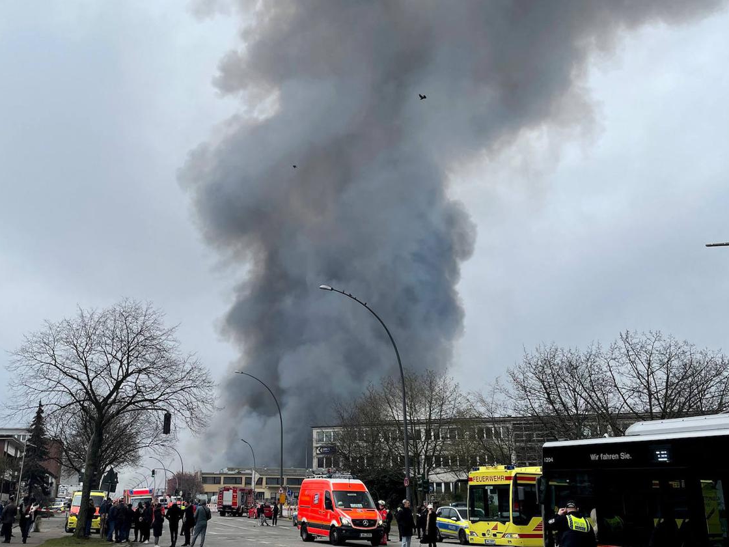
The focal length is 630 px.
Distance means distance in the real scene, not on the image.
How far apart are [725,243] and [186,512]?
67.5ft

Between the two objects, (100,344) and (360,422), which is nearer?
(100,344)

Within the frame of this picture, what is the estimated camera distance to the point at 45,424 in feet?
126

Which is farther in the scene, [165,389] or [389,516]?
[389,516]

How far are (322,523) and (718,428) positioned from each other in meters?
17.6

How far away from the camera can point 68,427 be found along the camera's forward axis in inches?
1356

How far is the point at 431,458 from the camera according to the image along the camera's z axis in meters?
49.0

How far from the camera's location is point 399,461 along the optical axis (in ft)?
164

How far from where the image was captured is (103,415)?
2783cm

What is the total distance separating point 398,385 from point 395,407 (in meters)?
3.31

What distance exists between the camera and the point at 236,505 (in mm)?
66681

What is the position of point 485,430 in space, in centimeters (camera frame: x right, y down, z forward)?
(930, 1205, 4824)

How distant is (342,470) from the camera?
186 feet

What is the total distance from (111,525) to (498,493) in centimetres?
1695

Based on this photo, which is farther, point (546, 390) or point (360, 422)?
point (360, 422)

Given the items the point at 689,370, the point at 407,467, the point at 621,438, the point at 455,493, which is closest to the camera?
the point at 621,438

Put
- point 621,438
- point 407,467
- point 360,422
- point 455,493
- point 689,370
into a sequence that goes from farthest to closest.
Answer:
point 360,422
point 455,493
point 689,370
point 407,467
point 621,438

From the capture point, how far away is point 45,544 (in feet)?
78.9

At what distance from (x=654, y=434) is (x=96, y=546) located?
20107 mm

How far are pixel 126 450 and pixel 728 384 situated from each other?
50.9m

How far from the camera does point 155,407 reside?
29.7 metres

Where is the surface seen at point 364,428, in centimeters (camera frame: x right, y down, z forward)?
(-2, 1331, 5375)

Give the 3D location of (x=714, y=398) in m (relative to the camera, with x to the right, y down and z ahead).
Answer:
(18.14, 6.47, 32.45)
